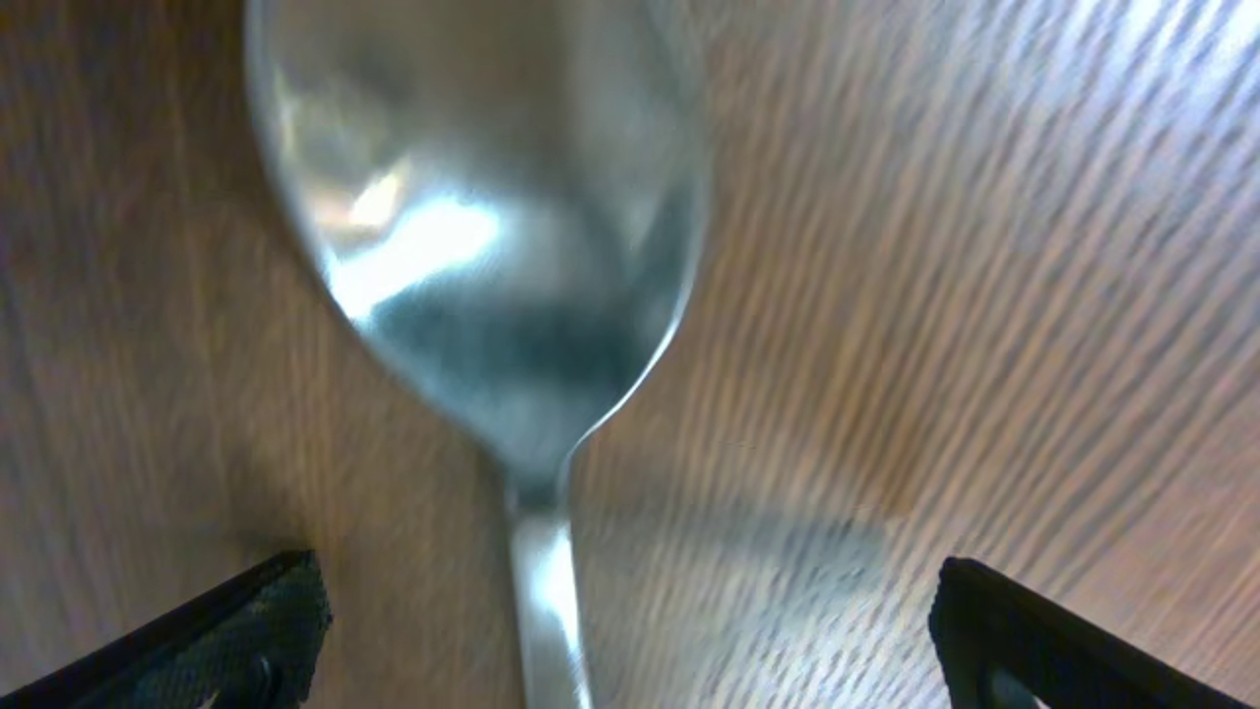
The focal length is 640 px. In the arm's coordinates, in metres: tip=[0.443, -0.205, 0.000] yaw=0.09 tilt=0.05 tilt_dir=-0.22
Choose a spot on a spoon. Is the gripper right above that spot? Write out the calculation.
Spoon: pixel (479, 127)
Going straight down, the gripper lands at: (621, 556)
Error right in the image ≈ -0.016 m
Error up in the image ≈ 0.065 m
Image right, in the arm's axes = (cos(yaw), sin(yaw)) = (cos(0.09), sin(0.09)) = (0.996, 0.090)
Image up, in the arm's axes = (-sin(yaw), cos(yaw)) = (-0.090, 0.996)
Move = error right × image right + error up × image up = -0.016 × (0.996, 0.090) + 0.065 × (-0.090, 0.996) = (-0.022, 0.063) m
Target = tip + move = (0.443, -0.205) + (-0.022, 0.063) = (0.421, -0.142) m
Length of the move = √((-0.022)² + 0.063²) = 0.067 m
Lined up (within 0.02 m)? 0.067 ≥ 0.02, so no
